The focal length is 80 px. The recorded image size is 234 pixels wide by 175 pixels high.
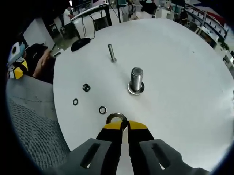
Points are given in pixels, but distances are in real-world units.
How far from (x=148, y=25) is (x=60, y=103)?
0.59m

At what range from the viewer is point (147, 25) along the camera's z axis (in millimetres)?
354

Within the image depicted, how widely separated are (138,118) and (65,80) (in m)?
0.26

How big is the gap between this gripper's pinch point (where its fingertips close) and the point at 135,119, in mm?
25

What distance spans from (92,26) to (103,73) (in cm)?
195.8

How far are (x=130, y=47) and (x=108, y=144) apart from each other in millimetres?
274

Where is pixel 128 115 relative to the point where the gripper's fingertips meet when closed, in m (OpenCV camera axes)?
(0.002, 0.004, 0.022)

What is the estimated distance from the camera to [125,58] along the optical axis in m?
0.23

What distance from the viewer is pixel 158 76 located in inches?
7.21

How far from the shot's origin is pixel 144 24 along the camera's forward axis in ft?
1.24

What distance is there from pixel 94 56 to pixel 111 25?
0.34 metres

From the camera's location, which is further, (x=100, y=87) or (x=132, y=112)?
(x=100, y=87)

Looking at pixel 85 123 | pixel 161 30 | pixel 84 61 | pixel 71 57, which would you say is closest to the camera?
pixel 85 123

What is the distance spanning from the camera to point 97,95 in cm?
17.8

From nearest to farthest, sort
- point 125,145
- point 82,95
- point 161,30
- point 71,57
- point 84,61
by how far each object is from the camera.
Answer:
point 125,145 → point 82,95 → point 84,61 → point 71,57 → point 161,30

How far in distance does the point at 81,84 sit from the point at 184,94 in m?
0.28

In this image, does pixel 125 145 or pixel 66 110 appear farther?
pixel 66 110

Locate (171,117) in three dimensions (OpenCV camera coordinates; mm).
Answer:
(108, 66, 135)

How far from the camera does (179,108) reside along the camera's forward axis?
0.460ft

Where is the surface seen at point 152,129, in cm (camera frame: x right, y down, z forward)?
(6.0, 8.4, 13.1)

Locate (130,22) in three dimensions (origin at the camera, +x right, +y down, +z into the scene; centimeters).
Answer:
(5.9, -45.5, 40.1)

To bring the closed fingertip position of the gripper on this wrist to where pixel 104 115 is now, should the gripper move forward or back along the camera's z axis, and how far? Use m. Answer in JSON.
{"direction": "forward", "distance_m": 0.029}

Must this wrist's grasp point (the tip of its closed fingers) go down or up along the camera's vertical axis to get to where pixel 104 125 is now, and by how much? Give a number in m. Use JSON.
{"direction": "down", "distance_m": 0.027}

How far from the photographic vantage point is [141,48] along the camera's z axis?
0.789 feet

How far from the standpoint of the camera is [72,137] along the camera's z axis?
5.26 inches

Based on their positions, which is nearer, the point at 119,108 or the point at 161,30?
the point at 119,108

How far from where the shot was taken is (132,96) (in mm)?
168
